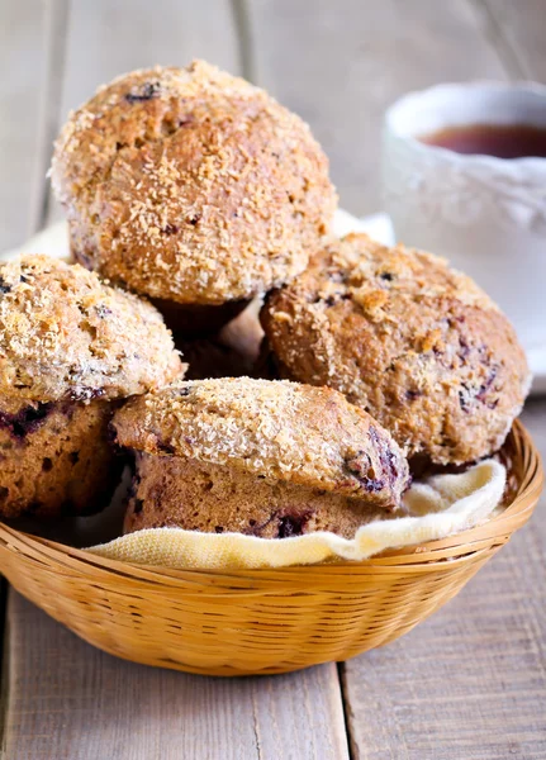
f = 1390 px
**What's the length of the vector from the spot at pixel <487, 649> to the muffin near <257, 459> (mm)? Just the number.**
118

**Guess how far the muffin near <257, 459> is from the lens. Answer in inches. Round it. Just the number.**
14

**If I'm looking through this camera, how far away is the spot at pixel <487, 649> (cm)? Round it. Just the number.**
43

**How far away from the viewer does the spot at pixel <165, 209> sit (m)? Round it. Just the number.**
0.40

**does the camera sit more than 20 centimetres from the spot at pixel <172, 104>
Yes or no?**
yes

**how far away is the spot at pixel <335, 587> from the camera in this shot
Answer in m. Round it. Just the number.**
0.36

